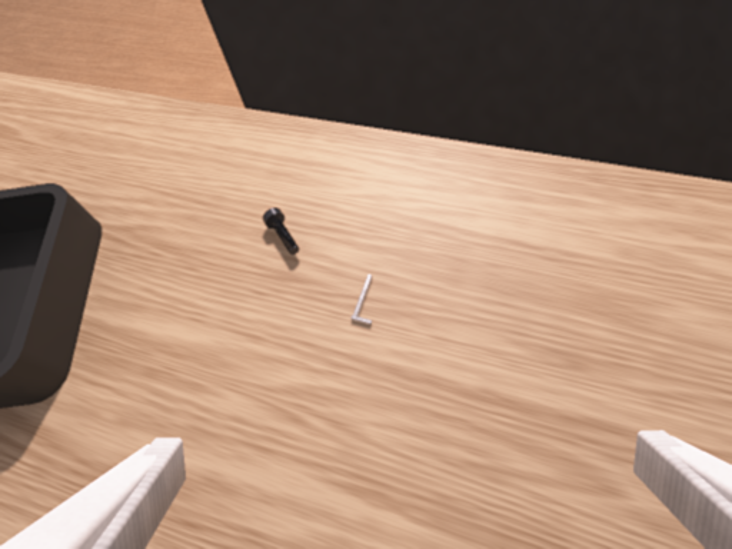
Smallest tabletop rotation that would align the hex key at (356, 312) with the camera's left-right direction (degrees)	71 deg
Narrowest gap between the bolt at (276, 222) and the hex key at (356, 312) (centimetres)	5.0 centimetres
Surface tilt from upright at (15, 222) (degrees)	0 deg
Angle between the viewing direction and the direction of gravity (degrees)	30 deg
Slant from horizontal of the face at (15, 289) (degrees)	0 deg
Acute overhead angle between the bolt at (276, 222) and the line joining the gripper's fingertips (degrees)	60 deg
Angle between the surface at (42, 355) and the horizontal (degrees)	90 deg
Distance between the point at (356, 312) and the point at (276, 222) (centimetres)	8.8 centimetres
